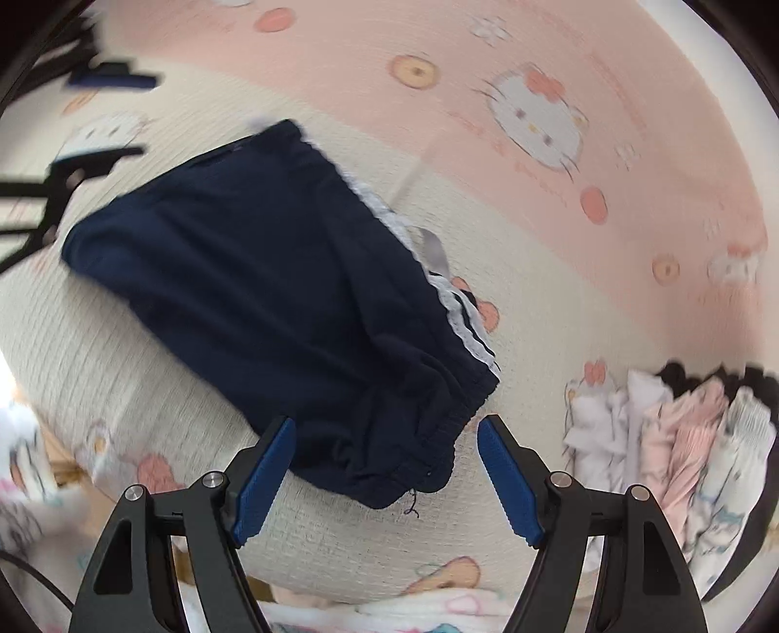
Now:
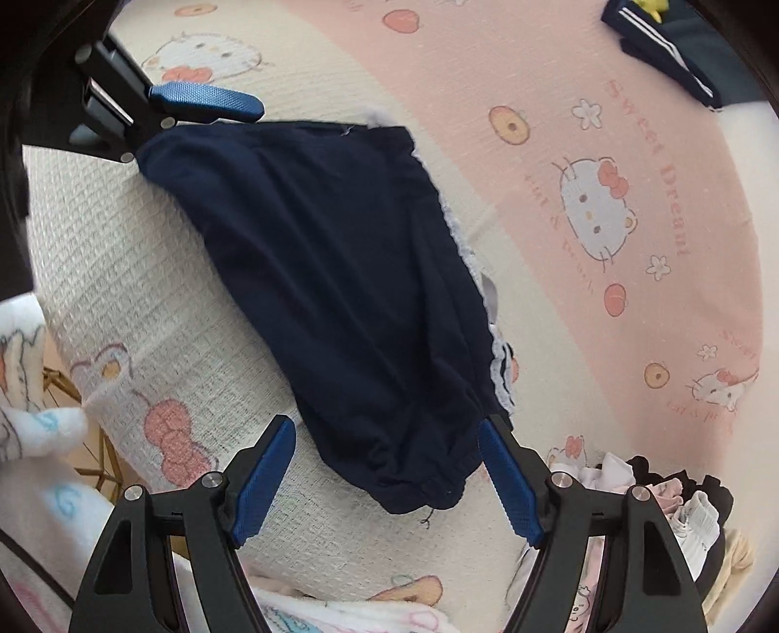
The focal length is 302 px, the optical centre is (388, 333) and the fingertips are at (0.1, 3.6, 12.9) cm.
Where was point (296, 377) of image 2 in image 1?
[243, 401]
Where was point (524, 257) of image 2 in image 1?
[469, 194]
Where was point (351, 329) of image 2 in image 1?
[280, 337]
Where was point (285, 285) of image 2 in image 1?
[205, 320]
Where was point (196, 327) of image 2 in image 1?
[149, 385]
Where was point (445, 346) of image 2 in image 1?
[382, 319]
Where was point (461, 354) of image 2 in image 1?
[406, 321]
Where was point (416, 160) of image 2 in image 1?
[307, 145]
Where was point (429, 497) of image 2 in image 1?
[404, 485]
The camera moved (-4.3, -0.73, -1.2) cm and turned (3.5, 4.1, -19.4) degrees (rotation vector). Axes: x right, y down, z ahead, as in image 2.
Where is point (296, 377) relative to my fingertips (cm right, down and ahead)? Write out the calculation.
Same point in image 1: (243, 401)
Lens distortion: too large to triangulate
Depth ≈ 13.6 cm
Right of the camera ≈ -4.3 cm
Down from the camera ≈ 2.1 cm
From the fingertips = (right, down, depth) − fingertips = (-4.3, 2.1, 13.6) − (0.1, 3.6, 12.9) = (-4.4, -1.5, 0.7) cm
Would closing now pinch that exact spot? maybe
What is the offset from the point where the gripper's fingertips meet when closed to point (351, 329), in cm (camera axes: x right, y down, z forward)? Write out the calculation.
Same point in image 1: (280, 337)
Lens distortion: small
Without the rotation = (280, 337) rotated by (-3.5, -4.1, 19.4) degrees = (257, 315)
Disparity in x = 257 − 351 = -94 px
Pixels from centre = 257 − 388 = -131 px
Depth = (focal length × move right − pixels from centre × move ahead) / disparity = (302 × (-4.3) − (-131) × (-1.2)) / (-94) = (-1298.6 − 157.2) / (-94) = -1455.8 / (-94) = 15.5 cm
Right of the camera = (x − centre x) × depth / focal length = (351 − 388) × 15.5 / 302 = -1.9 cm
Down from the camera = (y − centre y) × depth / focal length = (329 − 333) × 15.5 / 302 = -0.2 cm
From the fingertips = (right, down, depth) − fingertips = (-1.9, -0.2, 15.5) − (0.1, 3.6, 12.9) = (-2.0, -3.8, 2.6) cm
Would closing now pinch that exact spot? no
